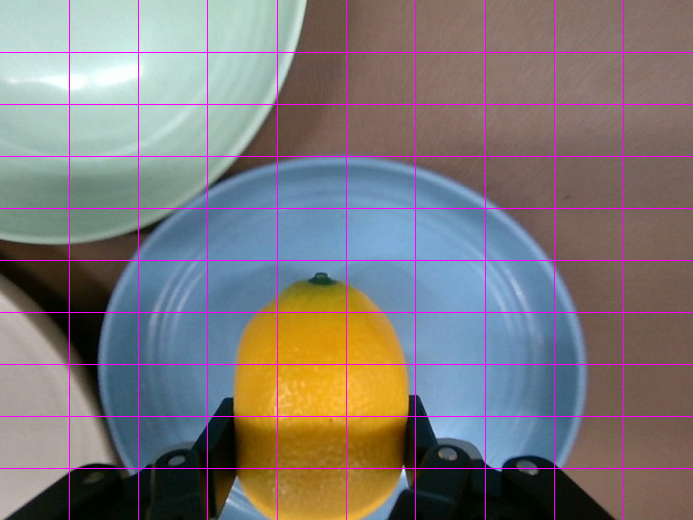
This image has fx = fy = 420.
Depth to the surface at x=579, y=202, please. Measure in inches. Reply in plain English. The surface at x=579, y=202 appears at a camera distance of 6.8 inches.
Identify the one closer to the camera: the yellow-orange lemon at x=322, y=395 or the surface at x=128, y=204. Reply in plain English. Depth-wise, of the yellow-orange lemon at x=322, y=395 and the surface at x=128, y=204, the nearer is the yellow-orange lemon at x=322, y=395.
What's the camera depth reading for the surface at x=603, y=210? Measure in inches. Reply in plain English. From the viewpoint of this photo, the surface at x=603, y=210 is 6.9 inches away.
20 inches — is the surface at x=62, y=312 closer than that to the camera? yes
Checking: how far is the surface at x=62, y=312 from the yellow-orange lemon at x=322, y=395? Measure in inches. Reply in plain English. Between the surface at x=62, y=312 and the yellow-orange lemon at x=322, y=395, the distance is 5.7 inches.
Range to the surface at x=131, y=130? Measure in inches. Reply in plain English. The distance between the lens and the surface at x=131, y=130 is 6.4 inches.
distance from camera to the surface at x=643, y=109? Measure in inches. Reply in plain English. The surface at x=643, y=109 lies at roughly 6.4 inches from the camera.
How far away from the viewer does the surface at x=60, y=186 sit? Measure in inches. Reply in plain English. The picture puts the surface at x=60, y=186 at a depth of 6.4 inches.
